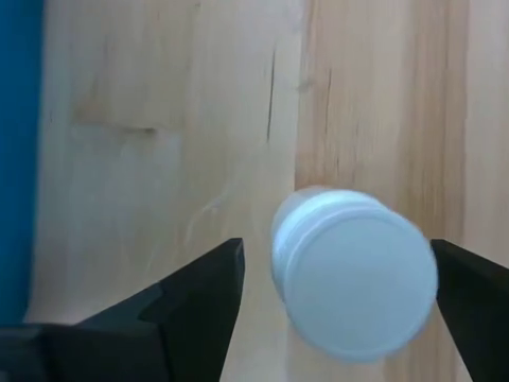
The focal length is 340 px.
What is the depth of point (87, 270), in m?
0.13
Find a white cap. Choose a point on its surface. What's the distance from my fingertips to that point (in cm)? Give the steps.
Where the fingertips would meet: pixel (339, 254), depth ≈ 11.0 cm
White cap: pixel (354, 264), depth ≈ 7.7 cm
Ahead = object depth - fingertip depth = 7.7 - 11.0 = -3.3 cm
Right of the fingertips ≈ 0.0 cm
Down from the fingertips ≈ -0.3 cm
Straight-line distance = sqrt(ahead^2 + right^2 + down^2) = sqrt((-3.3)^2 + 0.0^2 + (-0.3)^2) = 3.3 cm
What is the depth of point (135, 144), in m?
0.14
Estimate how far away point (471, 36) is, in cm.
15.1
